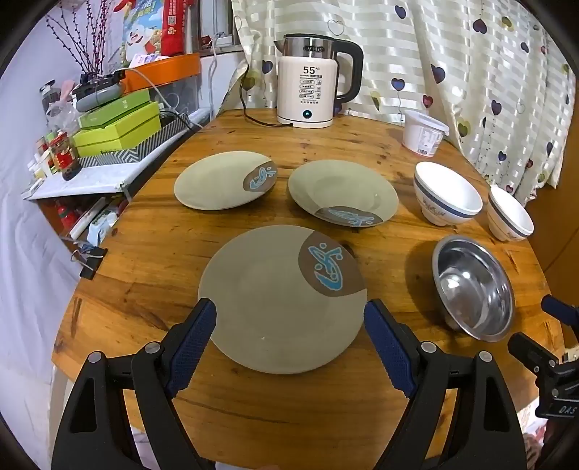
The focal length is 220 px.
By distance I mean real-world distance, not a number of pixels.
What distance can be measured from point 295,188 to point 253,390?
233 millimetres

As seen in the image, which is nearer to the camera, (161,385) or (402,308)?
(161,385)

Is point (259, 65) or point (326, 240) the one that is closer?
point (326, 240)

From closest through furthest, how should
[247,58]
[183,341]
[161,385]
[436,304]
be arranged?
1. [161,385]
2. [183,341]
3. [436,304]
4. [247,58]

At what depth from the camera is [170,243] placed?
0.784 ft

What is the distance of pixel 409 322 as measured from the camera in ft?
0.59

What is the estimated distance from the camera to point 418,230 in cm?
26.3

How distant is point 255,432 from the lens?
121 mm

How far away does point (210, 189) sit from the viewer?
0.29m

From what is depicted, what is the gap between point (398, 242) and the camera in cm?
24.7

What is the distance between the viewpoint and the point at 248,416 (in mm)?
129

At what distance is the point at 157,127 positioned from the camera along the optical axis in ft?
1.47

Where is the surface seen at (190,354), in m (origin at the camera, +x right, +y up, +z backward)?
(-0.038, -0.044, -0.074)

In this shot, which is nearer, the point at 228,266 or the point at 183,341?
the point at 183,341

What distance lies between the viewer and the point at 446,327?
17.3 cm

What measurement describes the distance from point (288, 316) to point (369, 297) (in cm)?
8.0

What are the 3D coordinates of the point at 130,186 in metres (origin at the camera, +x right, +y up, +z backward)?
(-0.337, 0.119, -0.380)

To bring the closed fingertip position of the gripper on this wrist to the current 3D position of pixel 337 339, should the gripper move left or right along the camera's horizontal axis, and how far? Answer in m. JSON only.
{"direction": "right", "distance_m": 0.040}

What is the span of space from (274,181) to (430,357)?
267 mm

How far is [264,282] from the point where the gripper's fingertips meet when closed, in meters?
0.08

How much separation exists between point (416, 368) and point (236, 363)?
14.3 centimetres

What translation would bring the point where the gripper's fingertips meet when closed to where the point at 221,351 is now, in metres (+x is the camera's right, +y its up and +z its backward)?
(-0.052, -0.050, -0.023)

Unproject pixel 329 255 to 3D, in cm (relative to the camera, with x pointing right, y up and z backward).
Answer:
(4.2, -1.3, -21.9)

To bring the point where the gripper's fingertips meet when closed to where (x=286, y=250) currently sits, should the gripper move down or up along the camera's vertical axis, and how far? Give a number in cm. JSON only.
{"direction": "up", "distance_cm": 2.6}

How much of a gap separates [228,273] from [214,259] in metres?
0.02

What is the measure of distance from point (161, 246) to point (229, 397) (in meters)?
0.18

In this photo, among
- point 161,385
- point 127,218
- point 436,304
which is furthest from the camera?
point 127,218
